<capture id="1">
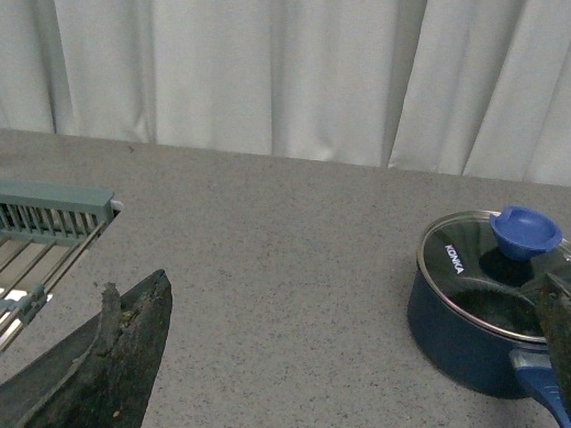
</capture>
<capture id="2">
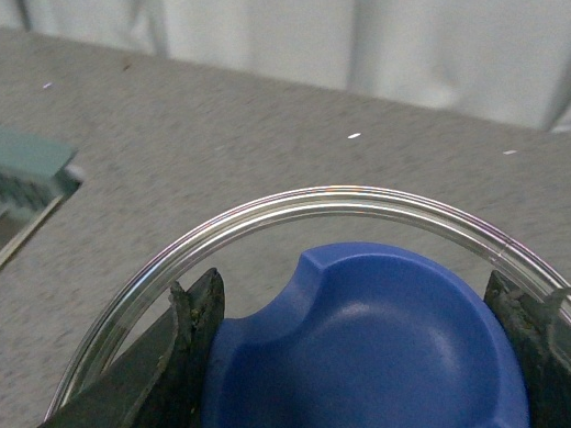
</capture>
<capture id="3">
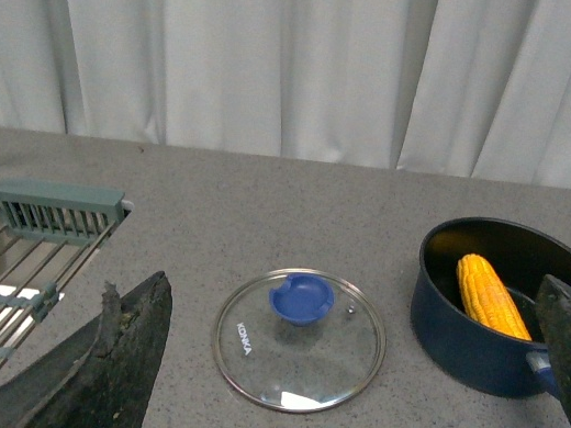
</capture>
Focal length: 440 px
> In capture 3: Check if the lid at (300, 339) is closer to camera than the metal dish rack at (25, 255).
Yes.
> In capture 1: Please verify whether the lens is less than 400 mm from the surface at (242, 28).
No.
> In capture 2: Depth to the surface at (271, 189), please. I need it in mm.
~345 mm.
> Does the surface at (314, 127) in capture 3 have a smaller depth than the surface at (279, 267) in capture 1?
No.
